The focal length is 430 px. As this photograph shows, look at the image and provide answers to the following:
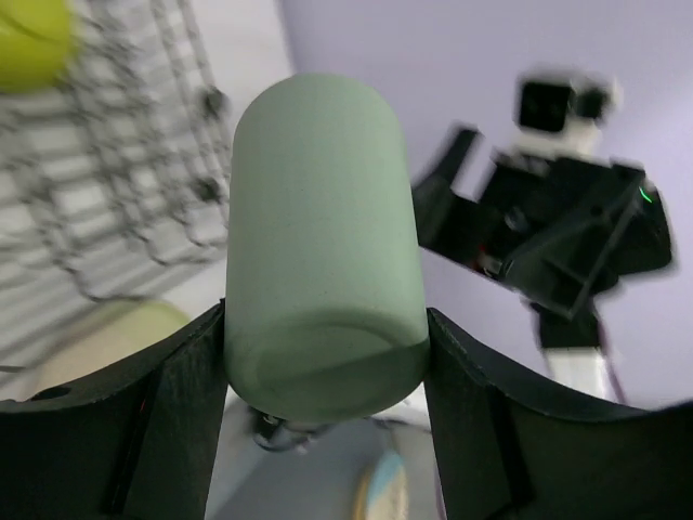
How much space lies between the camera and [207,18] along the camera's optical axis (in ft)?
1.90

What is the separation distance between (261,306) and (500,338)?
795mm

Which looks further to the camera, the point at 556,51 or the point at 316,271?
the point at 556,51

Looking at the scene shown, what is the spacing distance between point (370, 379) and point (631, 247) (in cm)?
29.9

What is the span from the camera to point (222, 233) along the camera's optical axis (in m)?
0.57

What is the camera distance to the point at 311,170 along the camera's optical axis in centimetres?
12.9

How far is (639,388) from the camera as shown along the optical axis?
2.490 feet

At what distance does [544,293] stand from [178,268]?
1.324 feet

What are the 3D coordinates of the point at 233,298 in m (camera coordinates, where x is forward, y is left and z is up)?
(0.122, 0.032, -0.010)

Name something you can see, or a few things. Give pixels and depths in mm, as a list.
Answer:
- cup (319,249): 116 mm

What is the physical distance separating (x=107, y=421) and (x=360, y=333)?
63 mm

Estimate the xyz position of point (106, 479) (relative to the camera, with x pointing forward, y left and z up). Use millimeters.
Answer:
(68, 39, -35)

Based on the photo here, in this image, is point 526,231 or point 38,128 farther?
point 38,128

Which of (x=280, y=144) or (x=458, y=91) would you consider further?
(x=458, y=91)

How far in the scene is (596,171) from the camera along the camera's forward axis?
26.9 centimetres

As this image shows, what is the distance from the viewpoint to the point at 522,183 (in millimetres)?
320

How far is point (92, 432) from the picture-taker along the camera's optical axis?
0.209 ft

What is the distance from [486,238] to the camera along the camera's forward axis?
0.31 metres
